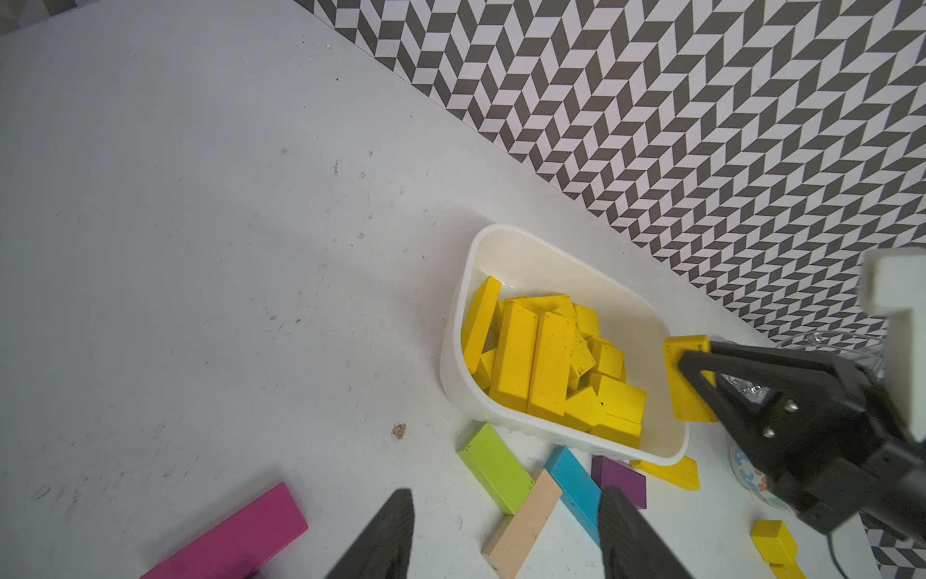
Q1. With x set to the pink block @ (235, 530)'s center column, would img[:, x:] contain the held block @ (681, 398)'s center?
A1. yes

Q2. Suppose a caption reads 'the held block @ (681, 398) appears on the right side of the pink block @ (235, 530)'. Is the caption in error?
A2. no

